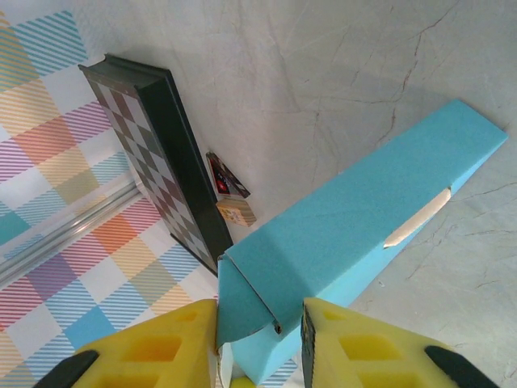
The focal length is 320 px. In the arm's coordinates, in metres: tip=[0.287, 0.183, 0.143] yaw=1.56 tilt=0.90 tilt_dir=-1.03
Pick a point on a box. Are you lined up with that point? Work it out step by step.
Box: at (363, 210)
Spot straight below the gripper: (283, 291)
Gap right in the image ≈ 0.000 m
Gap up in the image ≈ 0.002 m
Image right, in the arm's axes = (cos(yaw), sin(yaw)) = (cos(1.56), sin(1.56)) = (0.011, 1.000)
Image up, in the arm's axes = (-sin(yaw), cos(yaw)) = (-1.000, 0.011)
Move = gap right × image right + gap up × image up = 0.000 × (0.011, 1.000) + 0.002 × (-1.000, 0.011) = (-0.002, 0.000) m
Target = tip + move = (0.287, 0.183) + (-0.002, 0.000) = (0.285, 0.183) m
Distance to move = √((-0.002)² + 0.000²) = 0.002 m
Lined up (within 0.02 m)? 0.002 < 0.02, so yes
